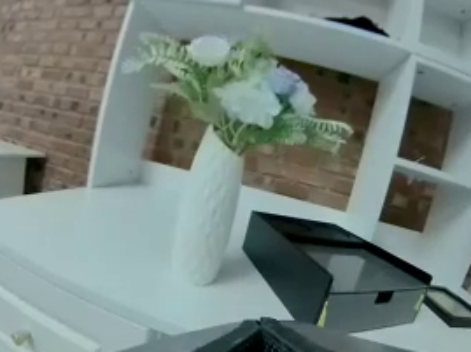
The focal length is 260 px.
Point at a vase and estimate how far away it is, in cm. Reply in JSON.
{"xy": [205, 205], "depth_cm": 30.0}
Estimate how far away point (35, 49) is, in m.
0.927
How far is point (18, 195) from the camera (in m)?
0.874
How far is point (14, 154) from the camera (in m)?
0.806
